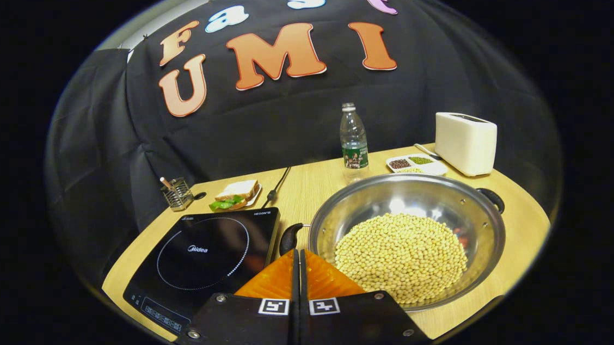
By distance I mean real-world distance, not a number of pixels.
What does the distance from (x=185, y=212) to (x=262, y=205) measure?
10.22 inches

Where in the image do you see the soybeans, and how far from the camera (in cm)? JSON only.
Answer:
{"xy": [399, 256], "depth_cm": 18.1}

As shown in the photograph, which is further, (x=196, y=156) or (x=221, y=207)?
(x=196, y=156)

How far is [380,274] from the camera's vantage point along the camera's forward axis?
165mm

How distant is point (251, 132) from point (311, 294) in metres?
0.643

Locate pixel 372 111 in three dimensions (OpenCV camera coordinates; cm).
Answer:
(25.1, -26.5, 59.8)

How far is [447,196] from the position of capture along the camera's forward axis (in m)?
0.218

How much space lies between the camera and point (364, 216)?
0.267m

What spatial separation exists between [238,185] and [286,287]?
416mm

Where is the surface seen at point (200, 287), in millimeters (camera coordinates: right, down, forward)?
(-141, 175, 151)

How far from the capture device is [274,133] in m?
0.633

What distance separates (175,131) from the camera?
1.960ft

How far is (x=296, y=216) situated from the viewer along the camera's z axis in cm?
34.8

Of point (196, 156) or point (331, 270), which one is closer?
point (331, 270)

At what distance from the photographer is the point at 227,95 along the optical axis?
21.80 inches

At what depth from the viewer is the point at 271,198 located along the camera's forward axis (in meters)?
0.401

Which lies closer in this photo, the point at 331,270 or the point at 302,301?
the point at 302,301

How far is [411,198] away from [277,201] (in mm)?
302

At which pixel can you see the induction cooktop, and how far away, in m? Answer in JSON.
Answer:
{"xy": [204, 258], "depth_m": 0.205}
